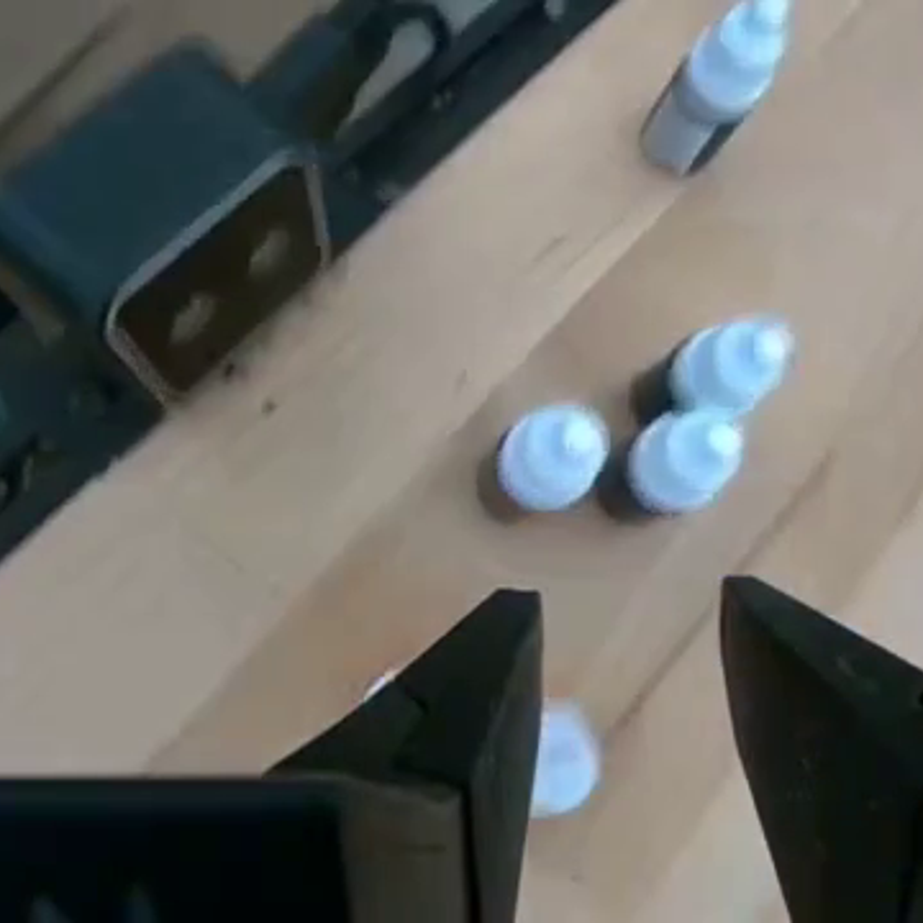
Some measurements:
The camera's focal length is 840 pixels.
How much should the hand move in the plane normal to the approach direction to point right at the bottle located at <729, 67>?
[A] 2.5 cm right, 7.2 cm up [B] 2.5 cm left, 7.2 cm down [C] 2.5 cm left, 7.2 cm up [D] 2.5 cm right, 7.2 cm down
[A] 2.5 cm right, 7.2 cm up
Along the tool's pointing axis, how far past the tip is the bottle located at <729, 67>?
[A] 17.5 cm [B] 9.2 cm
[B] 9.2 cm
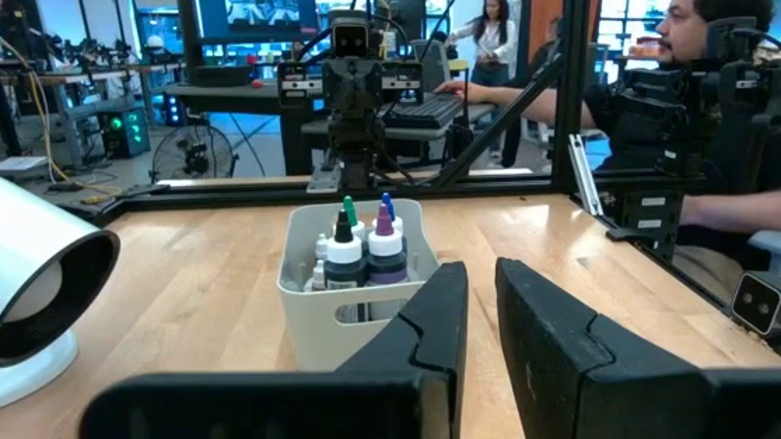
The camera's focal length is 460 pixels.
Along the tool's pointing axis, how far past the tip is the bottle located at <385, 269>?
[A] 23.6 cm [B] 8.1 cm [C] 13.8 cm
[A] 23.6 cm
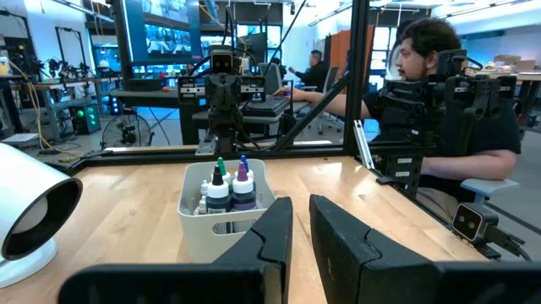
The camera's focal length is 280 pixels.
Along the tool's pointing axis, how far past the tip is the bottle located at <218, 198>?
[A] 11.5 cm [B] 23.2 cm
[B] 23.2 cm
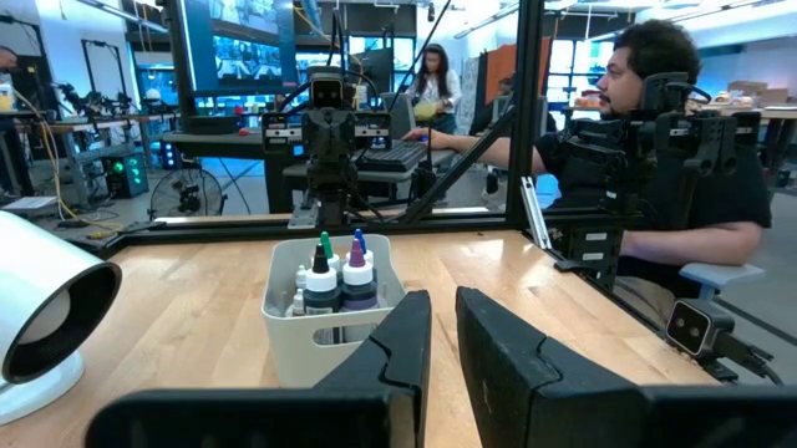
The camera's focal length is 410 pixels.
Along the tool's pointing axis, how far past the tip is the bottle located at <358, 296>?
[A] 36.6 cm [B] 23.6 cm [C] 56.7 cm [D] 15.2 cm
[B] 23.6 cm
